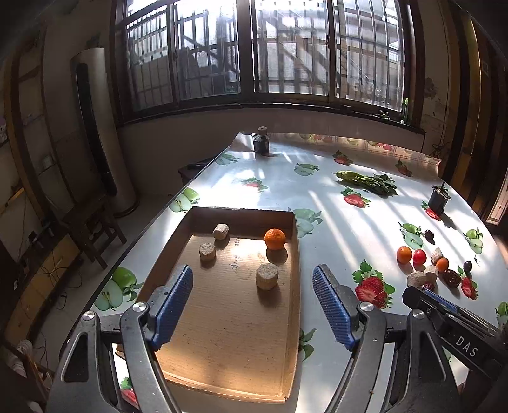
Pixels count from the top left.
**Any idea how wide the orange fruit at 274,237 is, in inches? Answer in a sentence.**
The real width of the orange fruit at 274,237 is roughly 1.4 inches.

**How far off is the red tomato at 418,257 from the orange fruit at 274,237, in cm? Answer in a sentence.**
As the crow flies, the orange fruit at 274,237 to the red tomato at 418,257 is 28.0 centimetres.

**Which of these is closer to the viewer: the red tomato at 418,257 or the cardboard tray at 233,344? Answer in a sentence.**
The nearer to the camera, of the red tomato at 418,257 and the cardboard tray at 233,344, is the cardboard tray.

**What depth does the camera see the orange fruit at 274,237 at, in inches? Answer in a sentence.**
Along the camera's viewing axis, the orange fruit at 274,237 is 12.2 inches out.

